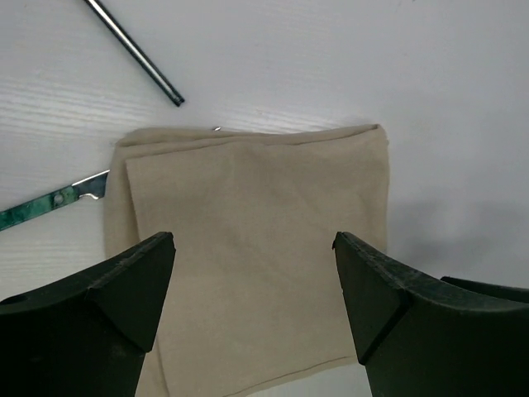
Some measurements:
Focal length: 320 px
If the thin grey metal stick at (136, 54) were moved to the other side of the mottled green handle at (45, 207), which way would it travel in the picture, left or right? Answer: left
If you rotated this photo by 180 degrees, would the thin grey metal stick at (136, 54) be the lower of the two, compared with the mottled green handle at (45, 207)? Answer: yes
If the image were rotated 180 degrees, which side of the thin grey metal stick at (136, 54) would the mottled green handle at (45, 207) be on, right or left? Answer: right
